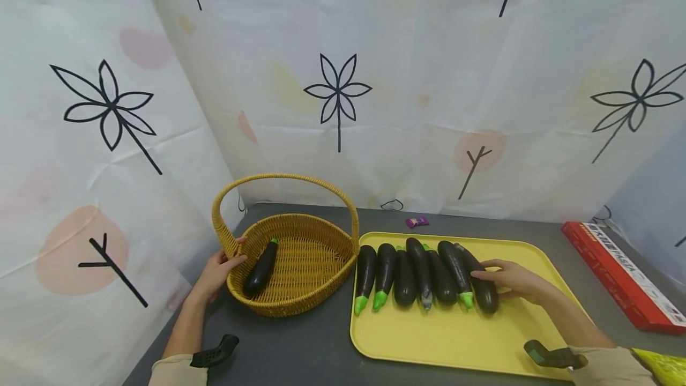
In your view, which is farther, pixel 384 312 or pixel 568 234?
pixel 568 234

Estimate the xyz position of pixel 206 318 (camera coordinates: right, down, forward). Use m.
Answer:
(-0.263, 0.266, 0.479)

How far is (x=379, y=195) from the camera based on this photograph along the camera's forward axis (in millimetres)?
707

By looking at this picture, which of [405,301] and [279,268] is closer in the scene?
[405,301]

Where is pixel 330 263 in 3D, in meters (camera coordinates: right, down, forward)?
(-0.033, 0.180, 0.576)

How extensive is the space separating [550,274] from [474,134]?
36.8 centimetres

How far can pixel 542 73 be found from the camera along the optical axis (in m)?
0.47

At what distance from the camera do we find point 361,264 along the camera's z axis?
0.54 meters

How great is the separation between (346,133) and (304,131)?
0.309ft

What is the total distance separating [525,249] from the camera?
1.886ft

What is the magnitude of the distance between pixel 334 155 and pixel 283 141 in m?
0.12

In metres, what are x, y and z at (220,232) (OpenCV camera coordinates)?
(-0.226, 0.080, 0.457)

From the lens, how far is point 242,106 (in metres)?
0.55

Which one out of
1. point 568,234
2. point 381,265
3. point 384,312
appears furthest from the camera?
point 568,234

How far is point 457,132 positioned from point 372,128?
184mm

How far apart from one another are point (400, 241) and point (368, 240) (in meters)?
0.08

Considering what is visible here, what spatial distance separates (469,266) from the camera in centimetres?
53.3

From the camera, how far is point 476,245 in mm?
587

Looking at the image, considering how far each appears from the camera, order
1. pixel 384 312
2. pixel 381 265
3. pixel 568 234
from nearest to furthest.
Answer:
pixel 384 312 < pixel 381 265 < pixel 568 234

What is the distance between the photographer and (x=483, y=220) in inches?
28.09

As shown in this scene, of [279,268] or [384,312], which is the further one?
[279,268]

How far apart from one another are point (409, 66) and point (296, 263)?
51.6 centimetres

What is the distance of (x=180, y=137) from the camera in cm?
52.1
